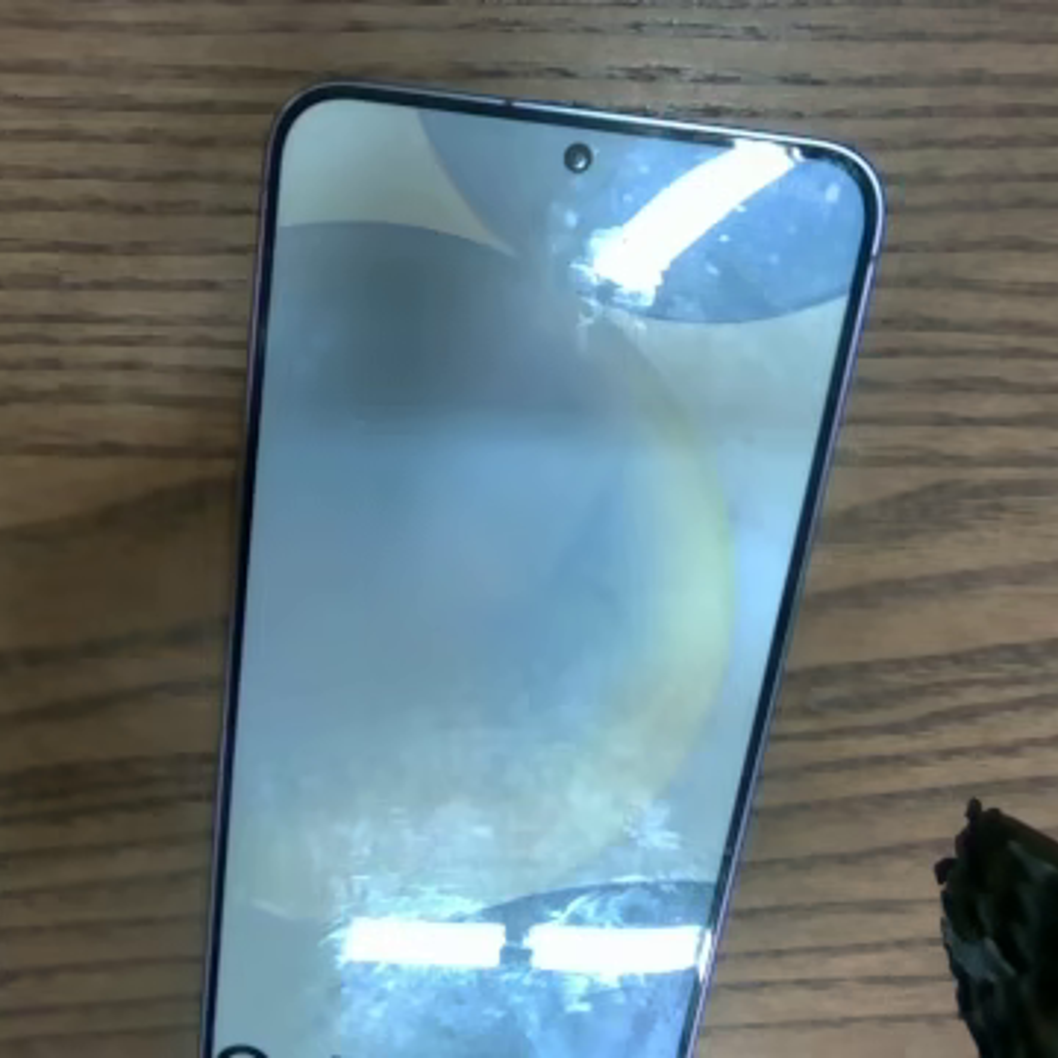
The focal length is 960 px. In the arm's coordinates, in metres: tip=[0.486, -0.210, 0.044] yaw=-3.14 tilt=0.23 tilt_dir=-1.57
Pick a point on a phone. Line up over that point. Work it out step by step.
Phone: pixel (562, 277)
Where the gripper would land: (430, 710)
Gap right in the picture ~ 0.016 m
Gap up in the picture ~ 0.058 m
Picture right, in the arm's axes = (cos(yaw), sin(yaw)) = (cos(-3.14), sin(-3.14)) = (-1.000, -0.002)
Picture up, in the arm's axes = (-sin(yaw), cos(yaw)) = (0.002, -1.000)
Move = gap right * picture right + gap up * picture up = 0.016 * (-1.000, -0.002) + 0.058 * (0.002, -1.000) = (-0.016, -0.058) m
New position = tip + move = (0.486, -0.210) + (-0.016, -0.058) = (0.470, -0.268) m
Distance to move = sqrt((-0.016)**2 + (-0.058)**2) = 0.060 m
Lined up before moving (within 0.02 m)? 0.060 >= 0.02, so no
